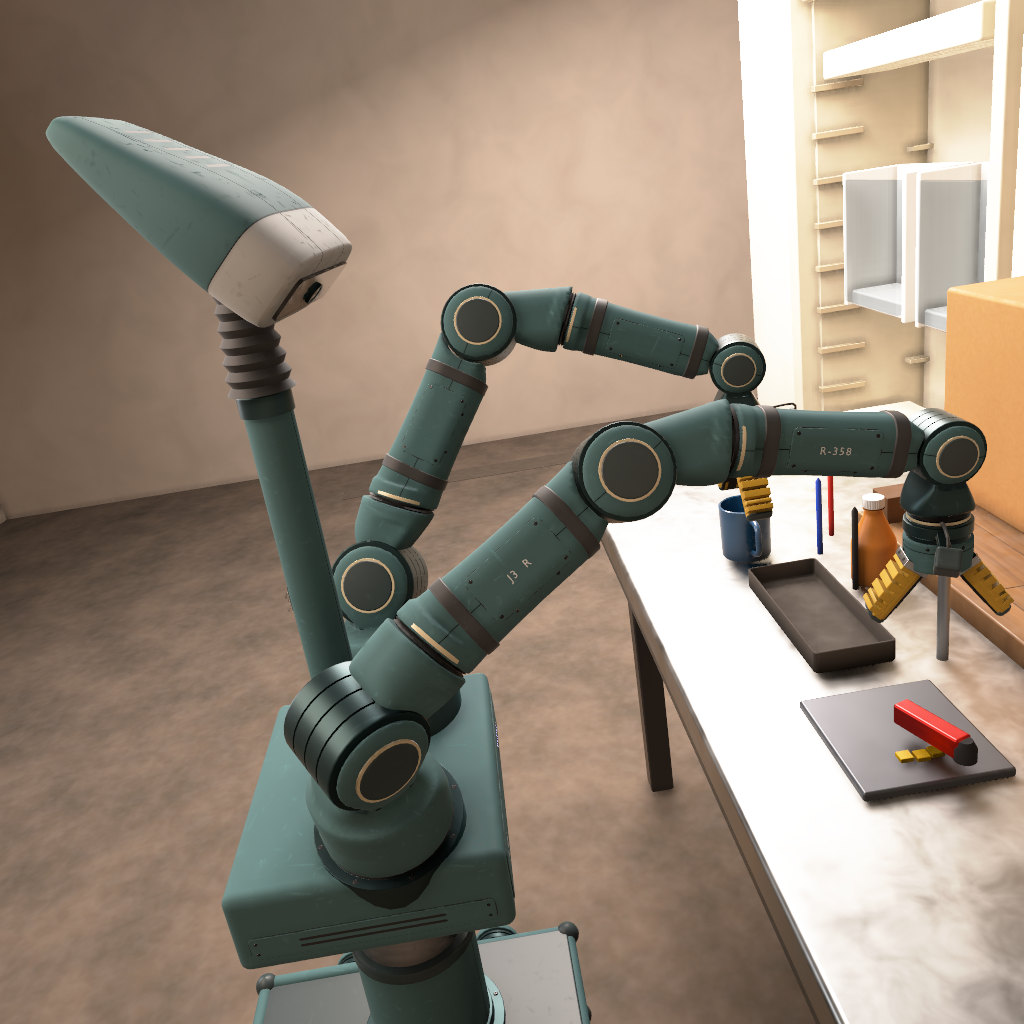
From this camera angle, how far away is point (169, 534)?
16.278ft

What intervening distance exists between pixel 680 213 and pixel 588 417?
1330mm

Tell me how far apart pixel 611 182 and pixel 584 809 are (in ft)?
13.01

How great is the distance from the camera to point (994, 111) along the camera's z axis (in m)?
1.99

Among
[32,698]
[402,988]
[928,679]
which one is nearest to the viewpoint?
[402,988]

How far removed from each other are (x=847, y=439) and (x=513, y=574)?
0.36 metres

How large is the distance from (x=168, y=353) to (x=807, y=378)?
3828 millimetres

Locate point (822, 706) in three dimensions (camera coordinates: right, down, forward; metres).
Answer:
(0.411, 0.257, 1.199)

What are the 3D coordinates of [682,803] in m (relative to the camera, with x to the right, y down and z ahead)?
(0.442, 0.757, 2.352)

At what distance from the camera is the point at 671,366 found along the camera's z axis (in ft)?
3.84

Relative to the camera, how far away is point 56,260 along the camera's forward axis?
5186 millimetres

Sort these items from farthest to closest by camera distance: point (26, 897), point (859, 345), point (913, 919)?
1. point (859, 345)
2. point (26, 897)
3. point (913, 919)

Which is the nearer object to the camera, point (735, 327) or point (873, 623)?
point (873, 623)

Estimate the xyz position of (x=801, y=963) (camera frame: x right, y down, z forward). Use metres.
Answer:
(0.281, 0.439, 0.881)

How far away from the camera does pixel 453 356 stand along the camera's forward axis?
1.17 m

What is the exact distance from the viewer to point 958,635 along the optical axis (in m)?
1.33

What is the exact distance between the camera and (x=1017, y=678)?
1.22 metres

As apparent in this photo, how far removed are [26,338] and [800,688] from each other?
5351 millimetres

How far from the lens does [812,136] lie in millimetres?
2933

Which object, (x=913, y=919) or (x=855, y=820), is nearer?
(x=913, y=919)

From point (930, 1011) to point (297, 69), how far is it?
5265 millimetres

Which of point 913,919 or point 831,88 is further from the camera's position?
point 831,88

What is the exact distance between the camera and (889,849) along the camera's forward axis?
3.177 feet
